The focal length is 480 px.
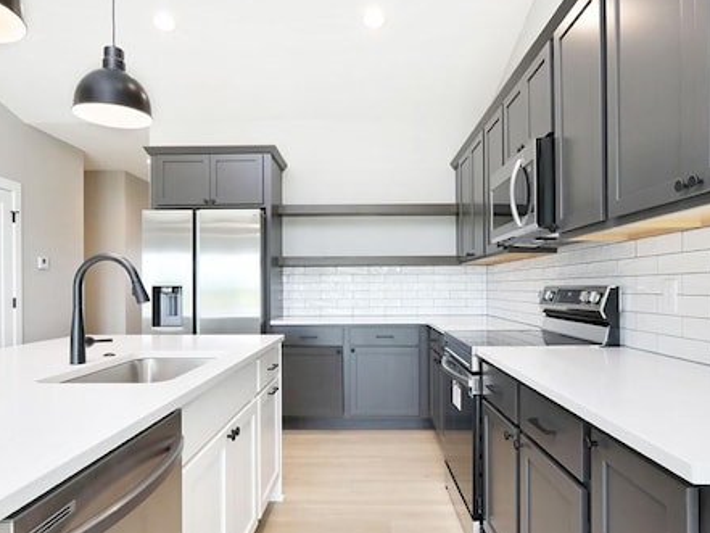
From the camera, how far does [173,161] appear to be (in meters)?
4.18

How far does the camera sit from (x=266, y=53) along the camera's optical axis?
408 cm

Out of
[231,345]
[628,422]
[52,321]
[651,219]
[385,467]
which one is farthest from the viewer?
[52,321]

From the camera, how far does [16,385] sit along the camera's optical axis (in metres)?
1.32

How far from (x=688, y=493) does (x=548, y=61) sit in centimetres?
187

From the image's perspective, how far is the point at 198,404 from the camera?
1430 mm

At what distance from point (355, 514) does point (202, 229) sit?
8.22ft

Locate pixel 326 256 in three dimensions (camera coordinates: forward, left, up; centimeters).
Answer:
(436, 25, 8)

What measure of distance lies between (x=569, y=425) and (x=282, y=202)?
151 inches

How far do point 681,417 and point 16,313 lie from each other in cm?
604

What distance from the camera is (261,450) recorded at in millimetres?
2229

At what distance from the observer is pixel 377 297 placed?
451cm

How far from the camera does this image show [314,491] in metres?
2.74

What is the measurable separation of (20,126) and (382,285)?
14.0 feet

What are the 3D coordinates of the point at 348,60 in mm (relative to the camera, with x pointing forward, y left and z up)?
(4067, 39, 1680)

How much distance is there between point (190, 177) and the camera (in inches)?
164

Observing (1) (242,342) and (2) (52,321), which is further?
(2) (52,321)

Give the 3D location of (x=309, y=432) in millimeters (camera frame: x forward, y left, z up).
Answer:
(3944, 365, -1382)

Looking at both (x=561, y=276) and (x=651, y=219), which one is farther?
(x=561, y=276)

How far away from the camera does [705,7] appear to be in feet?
3.71

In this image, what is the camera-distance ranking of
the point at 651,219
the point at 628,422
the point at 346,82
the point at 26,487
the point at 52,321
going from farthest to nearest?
the point at 52,321 → the point at 346,82 → the point at 651,219 → the point at 628,422 → the point at 26,487

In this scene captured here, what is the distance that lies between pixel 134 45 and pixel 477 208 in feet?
9.97

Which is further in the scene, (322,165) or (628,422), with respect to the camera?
(322,165)
